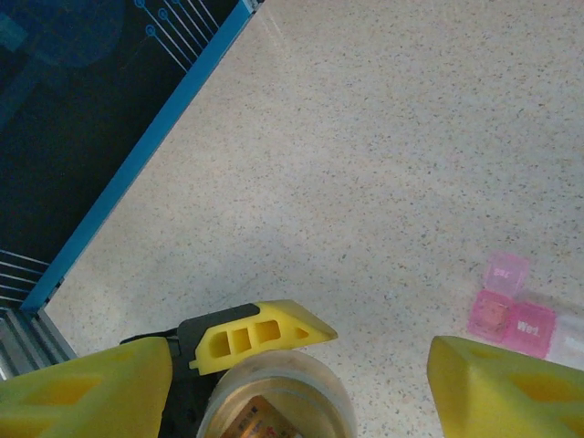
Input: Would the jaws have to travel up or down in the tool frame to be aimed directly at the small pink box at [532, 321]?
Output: down
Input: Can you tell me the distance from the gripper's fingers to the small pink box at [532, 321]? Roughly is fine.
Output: about 11 inches
